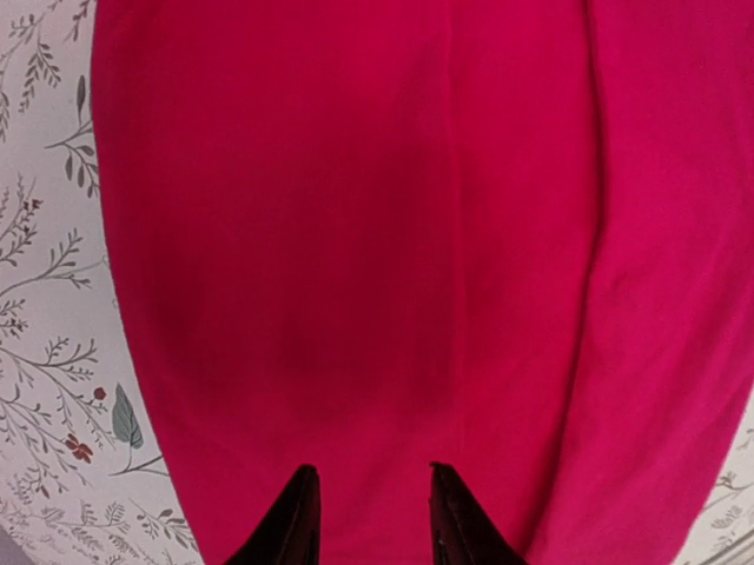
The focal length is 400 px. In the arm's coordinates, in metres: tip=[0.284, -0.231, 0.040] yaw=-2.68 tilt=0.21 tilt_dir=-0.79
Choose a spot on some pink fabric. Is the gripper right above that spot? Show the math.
Pink fabric: at (420, 232)
Spot straight below the gripper: (381, 412)
Offset right in the picture ≈ 0.010 m
Offset up in the picture ≈ 0.058 m
Picture right, in the arm's axes = (cos(yaw), sin(yaw)) = (cos(-2.68), sin(-2.68)) = (-0.895, -0.445)
Picture up, in the arm's axes = (-sin(yaw), cos(yaw)) = (0.445, -0.895)
Move = offset right × picture right + offset up × picture up = 0.010 × (-0.895, -0.445) + 0.058 × (0.445, -0.895) = (0.017, -0.056) m
Goal = tip + move = (0.284, -0.231) + (0.017, -0.056) = (0.301, -0.287) m
Length of the move = √(0.017² + (-0.056)²) = 0.059 m
Lined up (within 0.02 m)? 0.059 ≥ 0.02, so no
